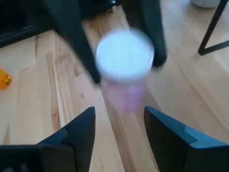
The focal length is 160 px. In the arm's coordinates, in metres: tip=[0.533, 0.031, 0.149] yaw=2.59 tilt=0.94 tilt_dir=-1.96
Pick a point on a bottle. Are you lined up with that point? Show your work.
Bottle: pixel (124, 71)
Where the gripper would land if lowered vertically: (135, 151)
Error right in the picture: about 0.005 m (measured parallel to the ground, though from here the point appears left of the landing spot)
Error up in the picture: about 0.013 m
Picture right, in the arm's axes = (cos(yaw), sin(yaw)) = (cos(2.59), sin(2.59)) = (-0.852, 0.524)
Picture up, in the arm's axes = (-sin(yaw), cos(yaw)) = (-0.524, -0.852)
Move = error right * picture right + error up * picture up = 0.005 * (-0.852, 0.524) + 0.013 * (-0.524, -0.852) = (-0.011, -0.008) m
Goal = tip + move = (0.533, 0.031) + (-0.011, -0.008) = (0.522, 0.023) m
Length of the move = sqrt((-0.011)^2 + (-0.008)^2) = 0.014 m
Lined up (within 0.02 m)? 0.014 < 0.02, so yes
